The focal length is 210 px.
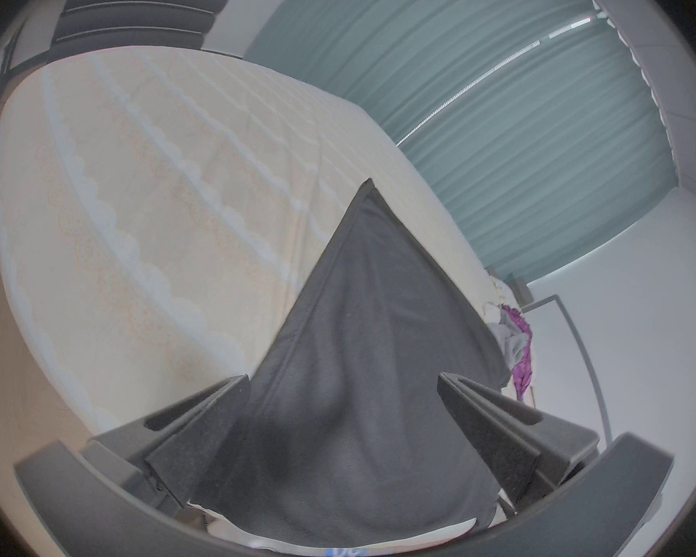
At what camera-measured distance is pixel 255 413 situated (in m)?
0.092

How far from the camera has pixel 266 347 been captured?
124mm

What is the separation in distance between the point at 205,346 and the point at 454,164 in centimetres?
170.8

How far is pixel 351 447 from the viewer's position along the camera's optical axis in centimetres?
11.8

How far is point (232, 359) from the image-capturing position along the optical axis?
10.5cm

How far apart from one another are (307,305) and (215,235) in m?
0.085

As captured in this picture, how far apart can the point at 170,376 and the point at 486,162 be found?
5.885 feet

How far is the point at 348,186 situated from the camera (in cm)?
31.3

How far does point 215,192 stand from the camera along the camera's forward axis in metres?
0.141

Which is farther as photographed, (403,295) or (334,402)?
(403,295)

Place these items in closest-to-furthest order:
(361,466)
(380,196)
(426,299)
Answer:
(361,466), (426,299), (380,196)

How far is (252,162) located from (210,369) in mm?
196

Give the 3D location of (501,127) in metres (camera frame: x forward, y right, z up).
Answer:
(1.004, 1.064, 1.040)

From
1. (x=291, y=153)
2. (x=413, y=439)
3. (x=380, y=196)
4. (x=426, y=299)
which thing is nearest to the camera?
(x=413, y=439)

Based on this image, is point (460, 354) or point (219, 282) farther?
point (460, 354)

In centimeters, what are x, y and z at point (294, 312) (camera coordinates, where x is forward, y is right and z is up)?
(14.5, -3.9, -2.5)

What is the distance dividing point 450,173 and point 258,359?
66.44 inches

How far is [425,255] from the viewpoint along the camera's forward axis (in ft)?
1.260

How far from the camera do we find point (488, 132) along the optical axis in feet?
3.488

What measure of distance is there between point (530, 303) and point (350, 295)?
201.1cm

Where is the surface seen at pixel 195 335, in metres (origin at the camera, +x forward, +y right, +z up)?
(0.096, -0.086, -0.032)

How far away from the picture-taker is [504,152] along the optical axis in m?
1.096

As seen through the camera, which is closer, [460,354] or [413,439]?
[413,439]
